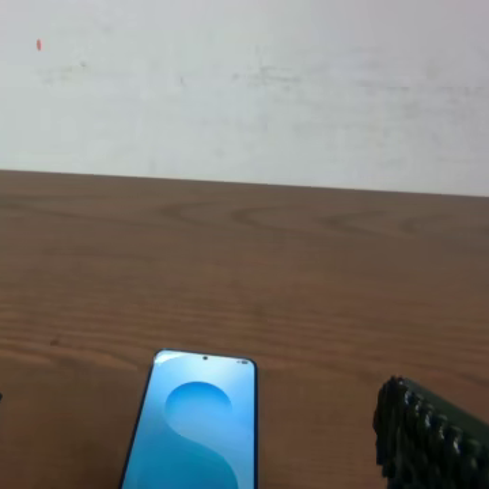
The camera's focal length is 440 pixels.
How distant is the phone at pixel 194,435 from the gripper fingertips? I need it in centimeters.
The separation between the fingertips and the phone at pixel 194,435 measures 18.8 cm.
